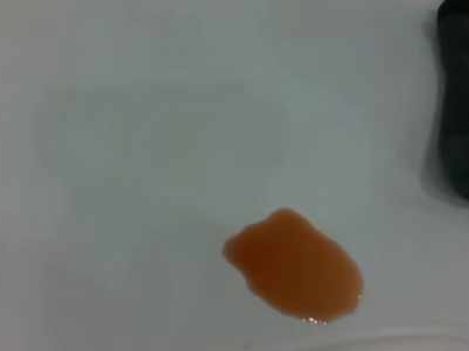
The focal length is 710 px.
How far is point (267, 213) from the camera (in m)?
0.272
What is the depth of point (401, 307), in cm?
25.8
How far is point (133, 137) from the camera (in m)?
0.282
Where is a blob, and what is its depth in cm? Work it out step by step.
Pixel: (294, 265)
Opposite edges: (245, 228), (351, 312)
Size in the image = sqrt((351 - 245)**2 + (312 - 228)**2) = 135 px
Actual size ~ 4.8 cm
Depth = focal length * actual size / size in the image = 710 * 4.8 / 135 = 25.2 cm
